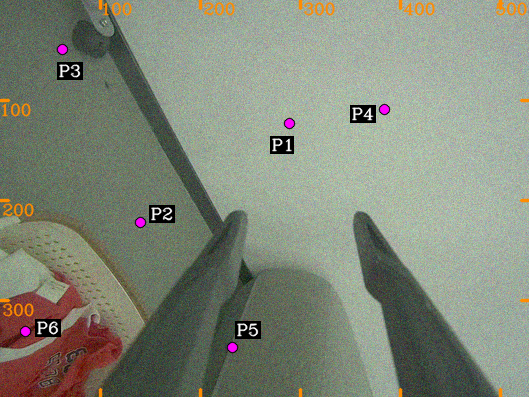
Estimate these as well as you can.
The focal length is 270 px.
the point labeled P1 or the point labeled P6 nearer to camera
The point labeled P6.
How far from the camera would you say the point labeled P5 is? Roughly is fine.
65 centimetres.
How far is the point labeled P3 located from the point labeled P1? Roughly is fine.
46 centimetres.
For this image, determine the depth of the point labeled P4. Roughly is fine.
54 centimetres.
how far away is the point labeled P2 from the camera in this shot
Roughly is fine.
62 centimetres.
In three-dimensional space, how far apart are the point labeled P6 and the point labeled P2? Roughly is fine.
30 centimetres.
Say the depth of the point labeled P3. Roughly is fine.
54 centimetres.
